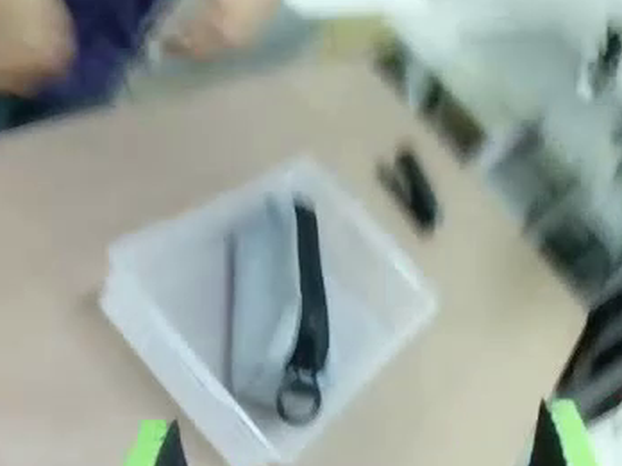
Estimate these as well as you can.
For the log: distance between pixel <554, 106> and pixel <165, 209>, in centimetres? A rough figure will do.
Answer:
About 159 cm, straight-line.
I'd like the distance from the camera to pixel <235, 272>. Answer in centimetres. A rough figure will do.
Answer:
Roughly 67 cm from the viewpoint.
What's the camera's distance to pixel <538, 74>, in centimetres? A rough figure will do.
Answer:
Pixel <538, 74> sits about 204 cm away.
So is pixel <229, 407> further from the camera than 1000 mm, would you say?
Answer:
no
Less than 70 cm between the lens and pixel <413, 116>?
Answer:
no
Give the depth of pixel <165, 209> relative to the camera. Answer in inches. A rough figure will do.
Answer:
26 in from the camera.
